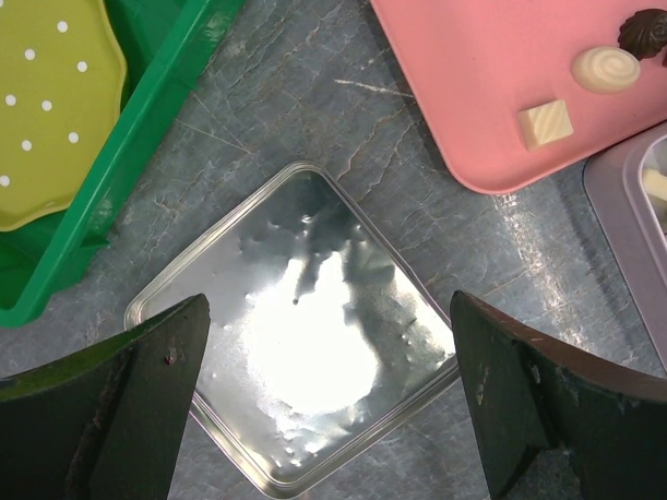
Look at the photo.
Is the spot at pixel (44, 187) more than 17 centimeters from where the picture was taken? (Y/N)
=> Y
How much extra distance from the camera does the spot at pixel (240, 473) have compared with the spot at pixel (555, 142)? A rough figure will do.
=> 5 centimeters
Tell me how far into the scene the spot at pixel (158, 468) sits, measured from the camera. A rough figure will do.
=> 11 centimeters
Tell me if the spot at pixel (76, 360) is nearer to the camera than 4.5 centimeters. (Y/N)
=> N
Check whether the spot at pixel (478, 382) lies at a greater depth than the spot at pixel (537, 11). (Y/N)
=> N
